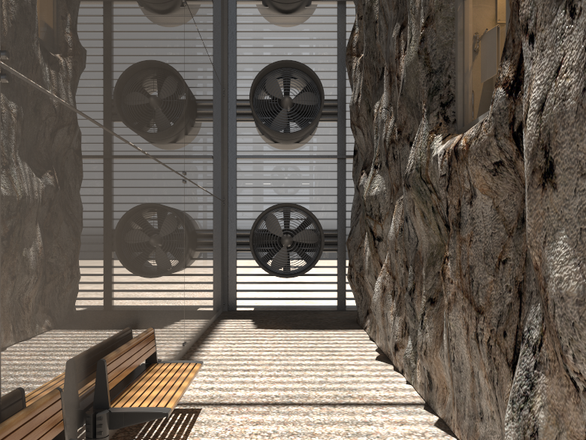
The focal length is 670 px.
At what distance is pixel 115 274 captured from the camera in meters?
5.56

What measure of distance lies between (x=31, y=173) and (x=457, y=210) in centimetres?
305

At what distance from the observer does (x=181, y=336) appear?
9055 millimetres

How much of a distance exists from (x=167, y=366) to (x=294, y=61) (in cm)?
938

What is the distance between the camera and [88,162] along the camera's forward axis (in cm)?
482

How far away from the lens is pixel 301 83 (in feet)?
48.0

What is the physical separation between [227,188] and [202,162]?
4.05 metres

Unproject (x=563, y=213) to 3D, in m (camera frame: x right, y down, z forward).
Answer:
(1.29, -0.03, 3.20)

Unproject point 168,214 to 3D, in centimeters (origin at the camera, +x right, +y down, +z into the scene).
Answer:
(-152, -6, 812)

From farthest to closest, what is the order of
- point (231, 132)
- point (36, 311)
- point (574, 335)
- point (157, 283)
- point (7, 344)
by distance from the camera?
point (231, 132) → point (157, 283) → point (36, 311) → point (7, 344) → point (574, 335)

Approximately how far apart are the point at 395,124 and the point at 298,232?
6.73 metres

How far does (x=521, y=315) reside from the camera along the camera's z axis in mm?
4141

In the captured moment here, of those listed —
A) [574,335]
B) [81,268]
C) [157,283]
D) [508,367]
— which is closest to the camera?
[574,335]

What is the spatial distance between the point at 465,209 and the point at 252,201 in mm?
10958

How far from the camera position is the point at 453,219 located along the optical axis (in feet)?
17.1

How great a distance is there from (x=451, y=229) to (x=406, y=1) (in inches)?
163

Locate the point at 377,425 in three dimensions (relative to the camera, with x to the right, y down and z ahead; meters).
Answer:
(0.75, 1.83, 5.88)

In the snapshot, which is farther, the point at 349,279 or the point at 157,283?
the point at 349,279

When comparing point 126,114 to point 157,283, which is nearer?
point 126,114

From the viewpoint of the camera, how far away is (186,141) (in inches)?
379

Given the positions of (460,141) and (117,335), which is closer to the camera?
(460,141)

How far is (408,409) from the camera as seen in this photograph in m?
6.44

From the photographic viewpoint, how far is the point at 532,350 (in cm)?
371
